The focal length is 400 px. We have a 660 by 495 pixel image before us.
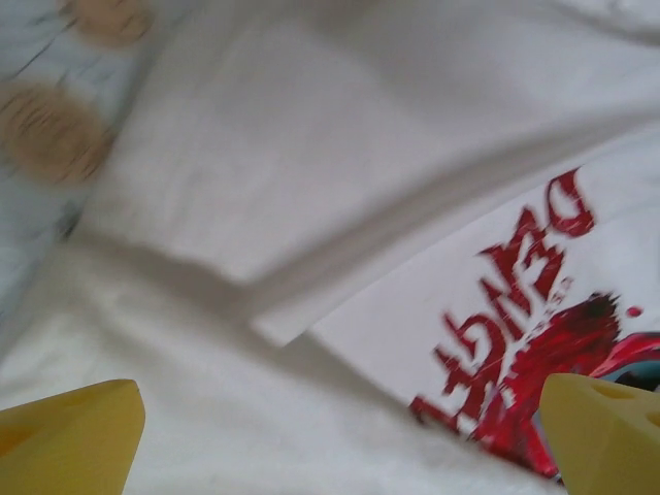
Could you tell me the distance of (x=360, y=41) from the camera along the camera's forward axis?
5.51 inches

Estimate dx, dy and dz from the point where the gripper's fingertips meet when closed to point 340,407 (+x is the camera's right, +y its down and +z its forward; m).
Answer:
(0.002, 0.041, 0.094)

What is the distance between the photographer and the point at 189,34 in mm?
119

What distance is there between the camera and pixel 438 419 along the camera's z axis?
0.217 m

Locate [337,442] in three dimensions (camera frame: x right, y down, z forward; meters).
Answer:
(0.002, 0.094, 0.194)

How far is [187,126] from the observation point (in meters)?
0.127

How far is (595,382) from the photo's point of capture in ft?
0.278

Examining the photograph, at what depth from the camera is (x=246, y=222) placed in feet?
0.471

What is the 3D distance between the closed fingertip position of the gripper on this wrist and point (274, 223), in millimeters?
73

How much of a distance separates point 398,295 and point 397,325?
15mm

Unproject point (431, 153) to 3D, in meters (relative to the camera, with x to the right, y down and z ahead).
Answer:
(0.040, -0.039, 0.165)

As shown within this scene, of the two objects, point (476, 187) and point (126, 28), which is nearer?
point (126, 28)

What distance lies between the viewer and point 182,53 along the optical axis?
0.393ft

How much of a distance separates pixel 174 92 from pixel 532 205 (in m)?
0.167

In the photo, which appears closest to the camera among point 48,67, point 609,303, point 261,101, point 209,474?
point 48,67

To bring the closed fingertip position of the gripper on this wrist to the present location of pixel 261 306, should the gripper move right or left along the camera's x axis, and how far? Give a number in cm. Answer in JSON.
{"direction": "left", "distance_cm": 3.0}

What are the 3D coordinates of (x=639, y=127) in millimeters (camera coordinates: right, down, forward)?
(162, -64, 210)

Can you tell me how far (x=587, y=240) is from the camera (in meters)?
0.221

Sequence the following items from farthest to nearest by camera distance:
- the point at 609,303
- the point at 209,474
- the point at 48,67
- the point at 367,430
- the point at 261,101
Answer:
1. the point at 609,303
2. the point at 367,430
3. the point at 209,474
4. the point at 261,101
5. the point at 48,67

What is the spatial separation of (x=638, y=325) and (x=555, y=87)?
0.617 ft

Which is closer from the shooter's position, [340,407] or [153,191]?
[153,191]

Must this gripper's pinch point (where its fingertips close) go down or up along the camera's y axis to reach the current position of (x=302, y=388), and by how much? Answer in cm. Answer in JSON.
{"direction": "down", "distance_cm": 2.7}

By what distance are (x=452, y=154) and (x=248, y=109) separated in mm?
87

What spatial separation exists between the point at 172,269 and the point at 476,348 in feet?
0.517

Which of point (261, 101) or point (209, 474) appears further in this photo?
point (209, 474)

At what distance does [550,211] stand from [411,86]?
4.10 inches

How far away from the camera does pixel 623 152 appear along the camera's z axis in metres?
0.212
